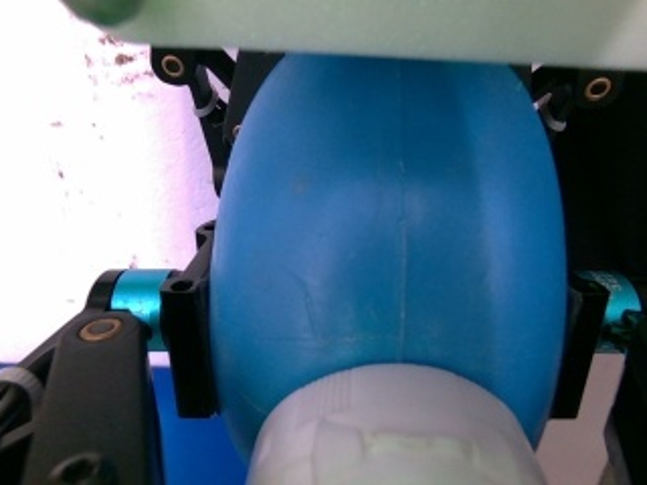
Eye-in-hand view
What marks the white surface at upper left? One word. Specks
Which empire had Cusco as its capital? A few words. The Inca Empire
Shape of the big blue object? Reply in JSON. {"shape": "oval"}
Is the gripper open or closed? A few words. Open, around a wide object
The spot at pixel x=207, y=261 is it farther from camera than the spot at pixel x=472, y=229? (Y/N) Y
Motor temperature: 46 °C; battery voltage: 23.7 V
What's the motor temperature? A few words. 46 °C
